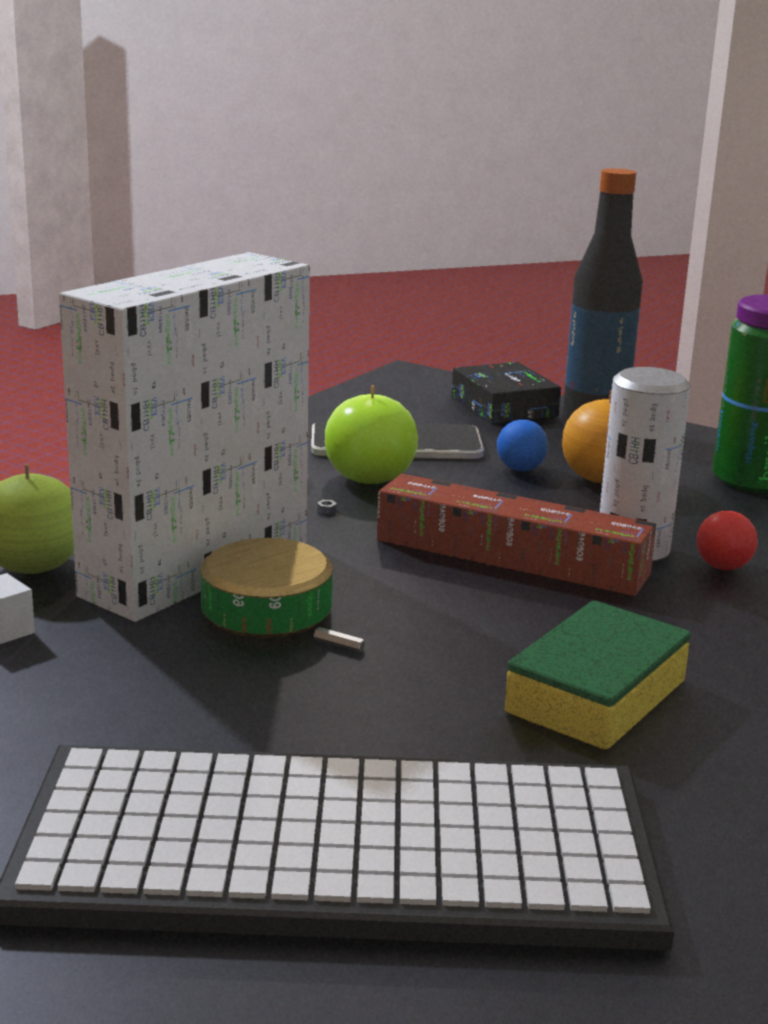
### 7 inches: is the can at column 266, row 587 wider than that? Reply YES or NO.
NO.

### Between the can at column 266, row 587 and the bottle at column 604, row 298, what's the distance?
Around 19.2 inches.

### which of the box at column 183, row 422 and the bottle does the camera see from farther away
The bottle.

